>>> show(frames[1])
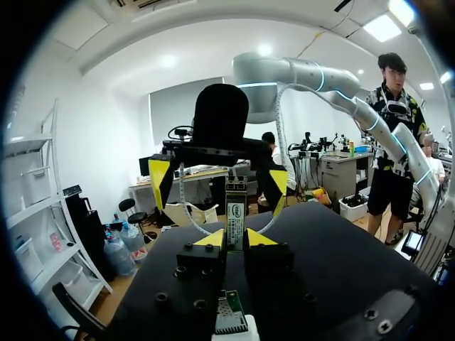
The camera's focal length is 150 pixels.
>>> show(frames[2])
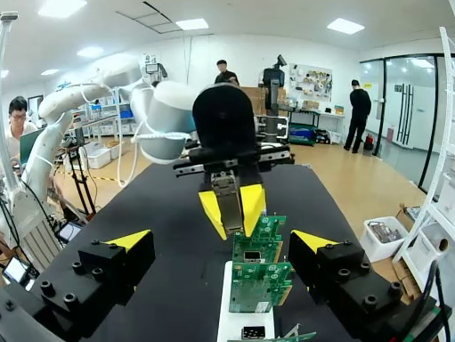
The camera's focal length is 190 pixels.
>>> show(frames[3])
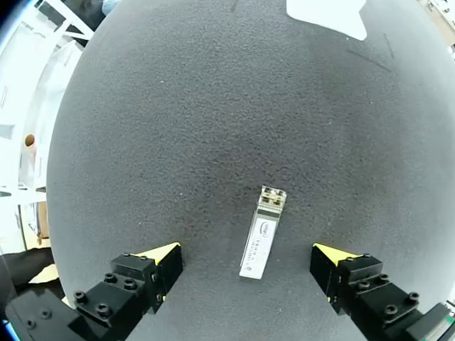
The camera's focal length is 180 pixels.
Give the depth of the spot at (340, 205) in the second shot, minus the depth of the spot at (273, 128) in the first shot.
-1.12 metres
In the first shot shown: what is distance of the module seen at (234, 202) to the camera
0.11 metres
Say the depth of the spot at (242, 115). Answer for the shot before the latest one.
0.20 metres
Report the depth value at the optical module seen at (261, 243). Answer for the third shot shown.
0.09 metres
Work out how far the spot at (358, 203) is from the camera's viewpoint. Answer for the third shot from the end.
1.35 metres
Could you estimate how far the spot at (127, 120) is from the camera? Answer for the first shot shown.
2.21 metres
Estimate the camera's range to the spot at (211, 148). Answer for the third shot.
0.11 metres
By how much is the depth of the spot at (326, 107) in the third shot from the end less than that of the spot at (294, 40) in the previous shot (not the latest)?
0.73 metres
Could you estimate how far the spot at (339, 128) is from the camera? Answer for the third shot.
0.10 metres
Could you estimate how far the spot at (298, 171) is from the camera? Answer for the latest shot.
0.10 metres
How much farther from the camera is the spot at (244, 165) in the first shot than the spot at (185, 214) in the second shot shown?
2.02 metres
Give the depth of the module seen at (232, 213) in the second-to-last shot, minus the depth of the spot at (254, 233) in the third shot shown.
0.03 metres
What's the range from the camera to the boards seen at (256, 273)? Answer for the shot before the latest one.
0.16 metres
